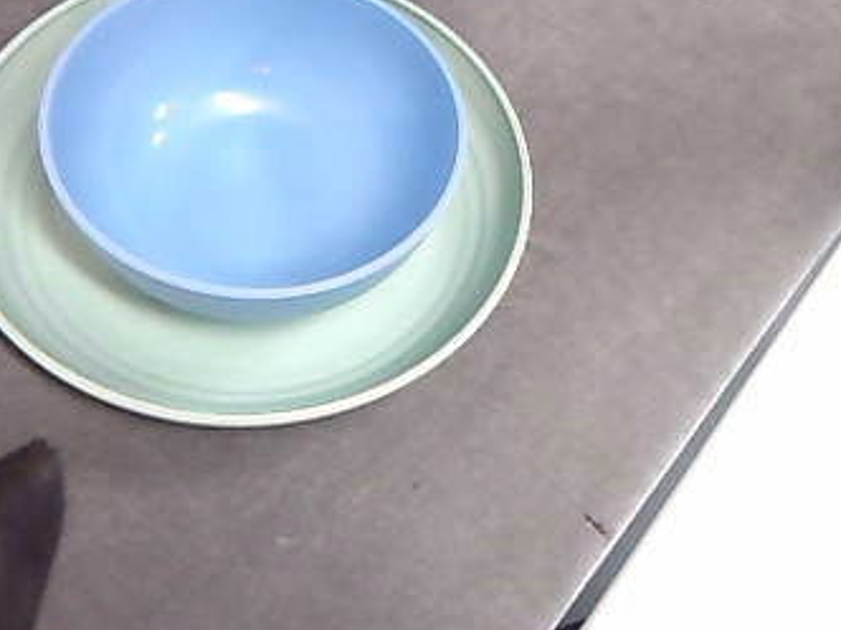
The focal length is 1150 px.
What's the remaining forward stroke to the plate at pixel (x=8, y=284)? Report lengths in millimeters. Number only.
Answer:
244
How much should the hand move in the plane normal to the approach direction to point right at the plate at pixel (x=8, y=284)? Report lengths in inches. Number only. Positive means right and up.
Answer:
-6.4, -3.7
